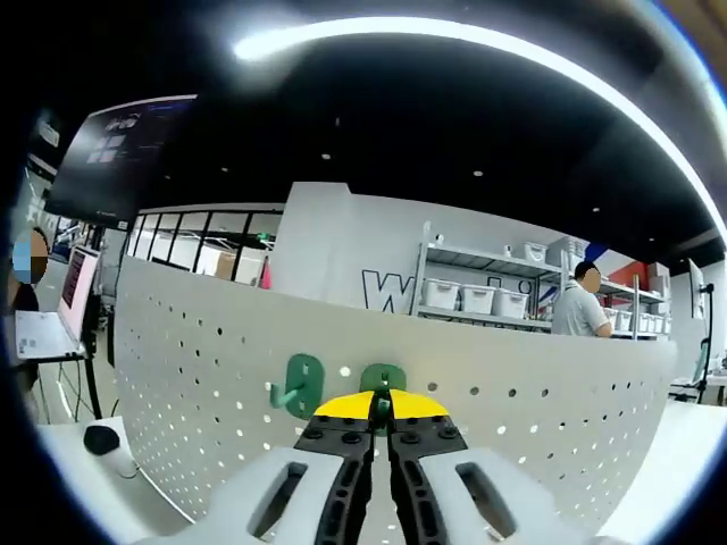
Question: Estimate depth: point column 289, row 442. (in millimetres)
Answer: 128

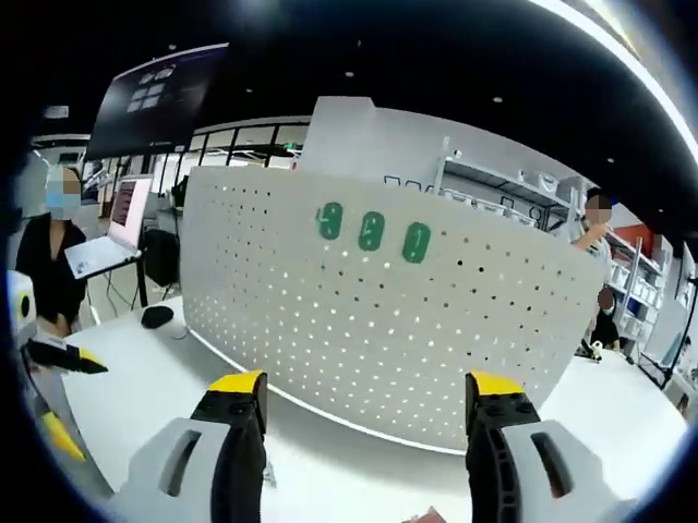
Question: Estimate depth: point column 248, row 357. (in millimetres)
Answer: 360

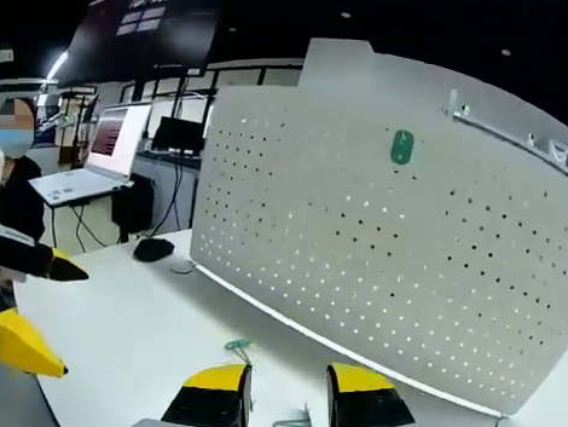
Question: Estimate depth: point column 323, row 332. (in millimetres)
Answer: 369

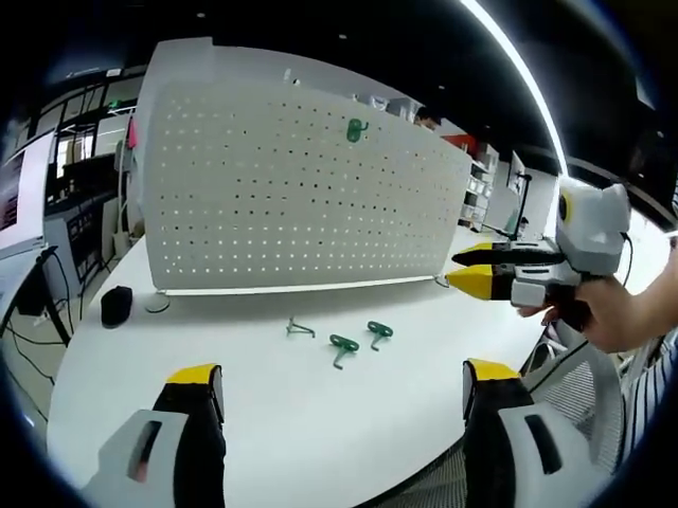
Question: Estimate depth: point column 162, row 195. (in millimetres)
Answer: 257

